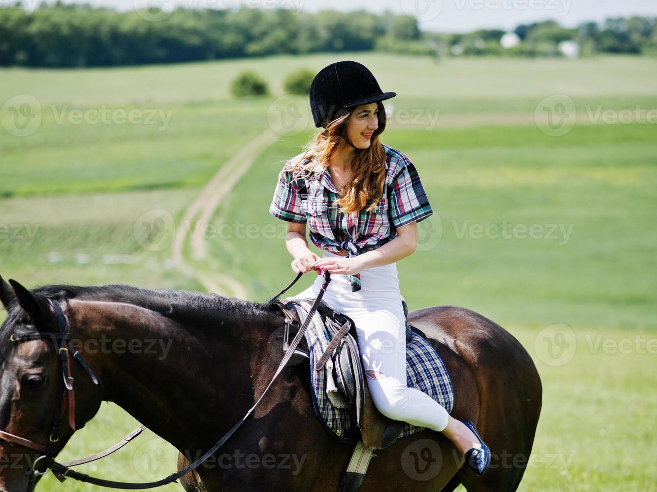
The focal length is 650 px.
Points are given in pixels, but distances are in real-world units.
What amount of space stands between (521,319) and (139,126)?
128ft

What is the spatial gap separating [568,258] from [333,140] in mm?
30134

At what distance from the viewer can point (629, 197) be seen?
39.1 metres

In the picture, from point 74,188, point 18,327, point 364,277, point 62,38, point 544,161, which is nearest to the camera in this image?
point 18,327

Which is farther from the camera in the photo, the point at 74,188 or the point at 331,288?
the point at 74,188

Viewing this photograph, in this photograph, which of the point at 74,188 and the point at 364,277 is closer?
the point at 364,277

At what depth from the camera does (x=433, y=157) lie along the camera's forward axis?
1810 inches

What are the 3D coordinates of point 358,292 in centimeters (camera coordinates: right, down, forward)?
(19, 30, 421)

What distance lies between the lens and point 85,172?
40.2m

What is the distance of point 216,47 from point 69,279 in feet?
195

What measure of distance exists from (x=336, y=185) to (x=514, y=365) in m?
2.21

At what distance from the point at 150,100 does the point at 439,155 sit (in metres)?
26.1

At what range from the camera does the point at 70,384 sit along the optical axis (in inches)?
123

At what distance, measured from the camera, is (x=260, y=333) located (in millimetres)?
3972

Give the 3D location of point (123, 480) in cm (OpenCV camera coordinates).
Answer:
(-202, 231, 643)

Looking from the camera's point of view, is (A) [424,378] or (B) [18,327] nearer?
(B) [18,327]

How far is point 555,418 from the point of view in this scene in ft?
34.3

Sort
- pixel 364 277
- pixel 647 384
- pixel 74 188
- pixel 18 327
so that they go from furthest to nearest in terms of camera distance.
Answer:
pixel 74 188 → pixel 647 384 → pixel 364 277 → pixel 18 327

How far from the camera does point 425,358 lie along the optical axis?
14.3 ft

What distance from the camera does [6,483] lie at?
3.05 meters

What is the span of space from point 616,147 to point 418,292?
92.5ft

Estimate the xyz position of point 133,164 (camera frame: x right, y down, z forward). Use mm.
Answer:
(-12797, -5326, 42840)

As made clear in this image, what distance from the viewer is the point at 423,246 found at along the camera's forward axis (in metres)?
32.7
